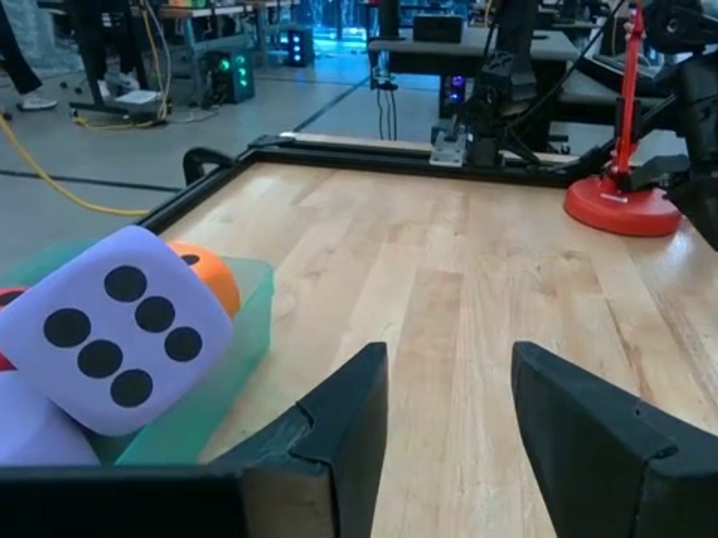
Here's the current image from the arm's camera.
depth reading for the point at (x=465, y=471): 11.4 in.
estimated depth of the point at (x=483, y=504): 10.7 in.
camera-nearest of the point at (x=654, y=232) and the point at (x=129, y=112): The point at (x=654, y=232).
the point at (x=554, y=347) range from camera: 15.3 in.
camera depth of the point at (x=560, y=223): 23.7 in.
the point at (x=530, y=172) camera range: 27.9 in.
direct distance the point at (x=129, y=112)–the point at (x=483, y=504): 184.5 in.
